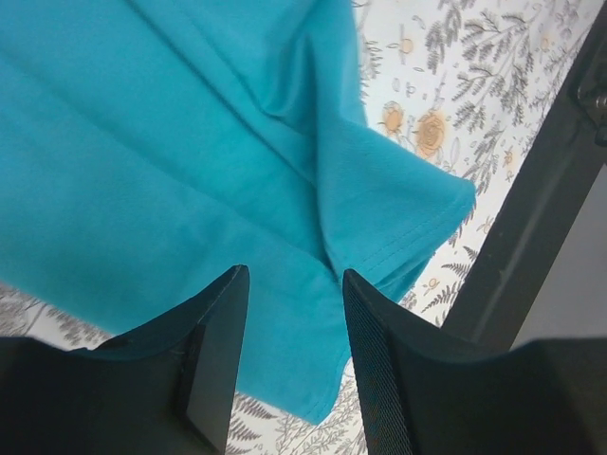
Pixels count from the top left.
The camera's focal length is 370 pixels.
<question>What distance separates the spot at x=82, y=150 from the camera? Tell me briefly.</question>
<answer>Seen from the camera, the spot at x=82, y=150 lies at a depth of 17cm.</answer>
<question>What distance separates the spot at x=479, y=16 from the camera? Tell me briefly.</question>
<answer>Seen from the camera, the spot at x=479, y=16 lies at a depth of 27cm.</answer>
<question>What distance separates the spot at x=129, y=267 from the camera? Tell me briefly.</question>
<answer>Seen from the camera, the spot at x=129, y=267 lies at a depth of 20cm.</answer>
